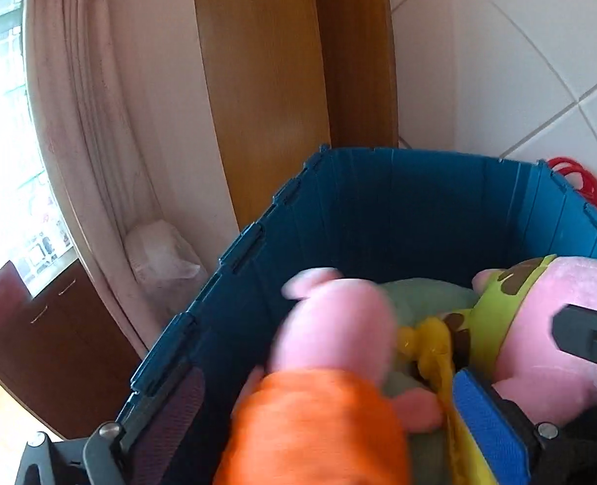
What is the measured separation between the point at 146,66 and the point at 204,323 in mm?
1120

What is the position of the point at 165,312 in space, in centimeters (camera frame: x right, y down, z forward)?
(-57.4, 28.2, 117.1)

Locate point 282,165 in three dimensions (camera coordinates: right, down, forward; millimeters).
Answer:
(-37, -175, 669)

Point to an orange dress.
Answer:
[322,444]

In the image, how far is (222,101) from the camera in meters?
0.643

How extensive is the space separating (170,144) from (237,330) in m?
1.031

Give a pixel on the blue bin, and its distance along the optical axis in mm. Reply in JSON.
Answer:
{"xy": [376, 203], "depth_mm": 547}

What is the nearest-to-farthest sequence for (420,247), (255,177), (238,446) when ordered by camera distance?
1. (238,446)
2. (420,247)
3. (255,177)

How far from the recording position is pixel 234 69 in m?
0.583

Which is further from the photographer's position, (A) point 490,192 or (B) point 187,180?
(B) point 187,180

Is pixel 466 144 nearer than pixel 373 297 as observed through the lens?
No

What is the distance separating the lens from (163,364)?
0.511 feet

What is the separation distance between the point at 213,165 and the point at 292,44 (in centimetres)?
59.4

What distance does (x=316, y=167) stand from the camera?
438 mm

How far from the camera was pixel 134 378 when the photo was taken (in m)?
0.142

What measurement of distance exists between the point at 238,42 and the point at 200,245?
89.3 cm

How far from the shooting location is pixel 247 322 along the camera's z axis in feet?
0.778

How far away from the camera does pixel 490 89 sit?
497mm

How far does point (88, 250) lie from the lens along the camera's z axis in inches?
36.07
